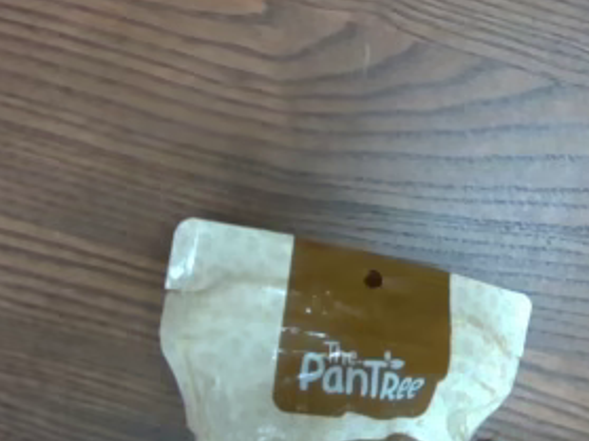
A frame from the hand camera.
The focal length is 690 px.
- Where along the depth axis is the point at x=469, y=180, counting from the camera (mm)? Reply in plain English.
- The camera is separated from the point at x=469, y=180 by 296 millimetres.
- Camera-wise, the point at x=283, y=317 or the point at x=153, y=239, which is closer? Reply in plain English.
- Between the point at x=153, y=239 and the point at x=283, y=317, the nearer to the camera turns out to be the point at x=283, y=317.
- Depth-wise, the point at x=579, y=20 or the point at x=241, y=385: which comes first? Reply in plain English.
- Looking at the point at x=579, y=20 and the point at x=241, y=385, the camera sits closer to the point at x=241, y=385.
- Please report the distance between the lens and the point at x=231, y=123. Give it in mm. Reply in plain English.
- The depth at the point at x=231, y=123 is 306 millimetres.
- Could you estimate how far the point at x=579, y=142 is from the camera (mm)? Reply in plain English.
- Looking through the camera, the point at x=579, y=142 is about 292 millimetres away.
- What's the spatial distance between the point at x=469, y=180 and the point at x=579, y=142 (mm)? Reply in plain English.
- The point at x=579, y=142 lies at a distance from the point at x=469, y=180 of about 52 millimetres.
